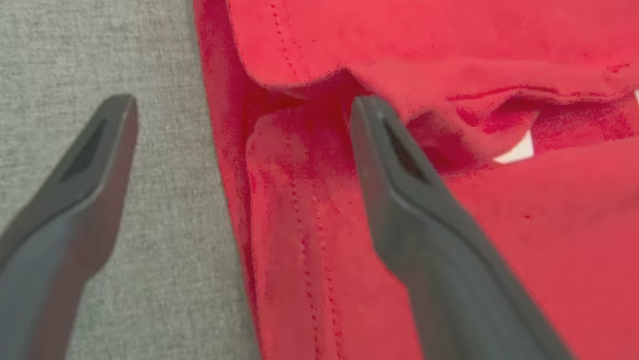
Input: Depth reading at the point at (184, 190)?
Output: Looks like 14.3 cm.
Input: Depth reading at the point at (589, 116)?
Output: Looks like 20.0 cm.
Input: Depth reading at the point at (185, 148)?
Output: Looks like 14.6 cm.
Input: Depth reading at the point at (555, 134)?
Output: Looks like 19.4 cm.
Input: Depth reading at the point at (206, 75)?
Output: Looks like 15.2 cm.
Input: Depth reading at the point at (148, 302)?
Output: Looks like 13.5 cm.
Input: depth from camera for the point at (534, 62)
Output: 18.3 cm from the camera.
